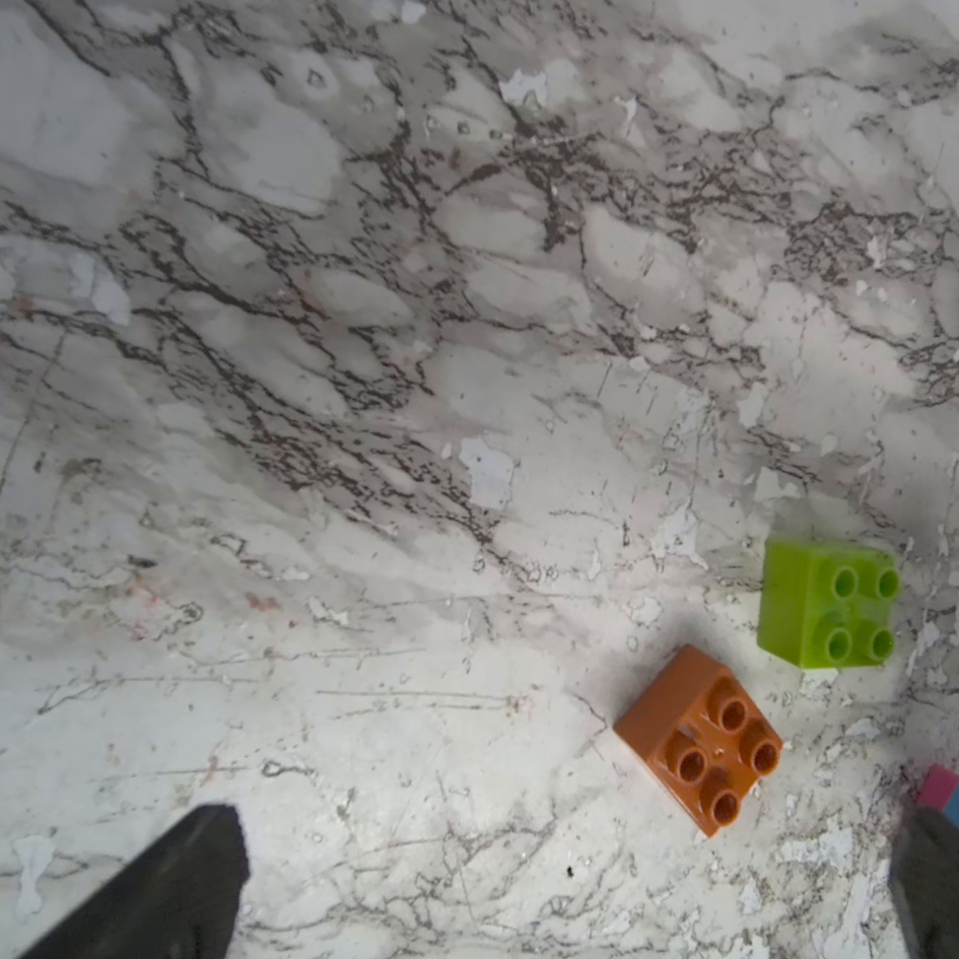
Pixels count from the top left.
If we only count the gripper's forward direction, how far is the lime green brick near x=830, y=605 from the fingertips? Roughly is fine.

3 in

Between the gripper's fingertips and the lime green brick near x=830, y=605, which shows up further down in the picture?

the gripper's fingertips

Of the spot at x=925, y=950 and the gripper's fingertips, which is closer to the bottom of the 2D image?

the spot at x=925, y=950

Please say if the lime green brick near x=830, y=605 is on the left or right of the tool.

right

